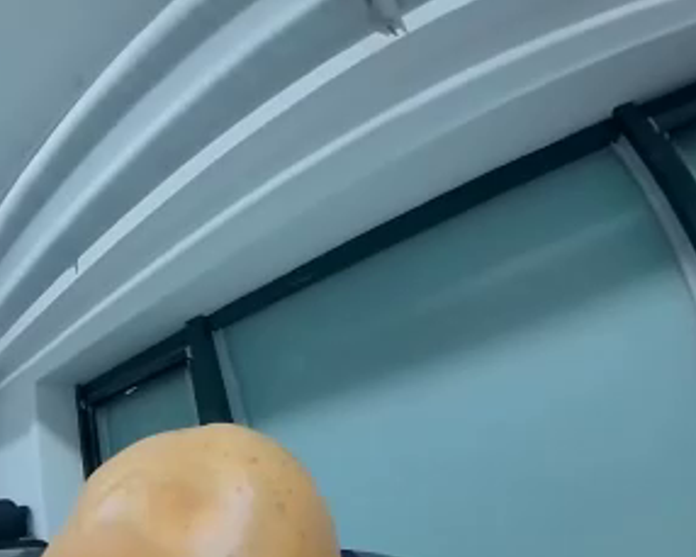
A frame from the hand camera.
(1) What's the depth of the spot at pixel x=37, y=339 in this frame?
Solution: 1.47 m
(2) Now determine: the spot at pixel x=273, y=215 or the spot at pixel x=42, y=370, which is farther from the camera?
Solution: The spot at pixel x=42, y=370
(3) Estimate depth: the spot at pixel x=461, y=227.
Solution: 1.37 m
(4) How far does the camera sit from the spot at pixel x=378, y=533?
Solution: 1.10 m
(5) Where along the depth axis is the spot at pixel x=76, y=480, counting from the camera?
Solution: 1.38 m
(6) Give me the depth of the spot at pixel x=473, y=169.
Solution: 1.28 m
(7) How far off is the spot at pixel x=473, y=169 from the spot at pixel x=42, y=370?
Solution: 2.14 m
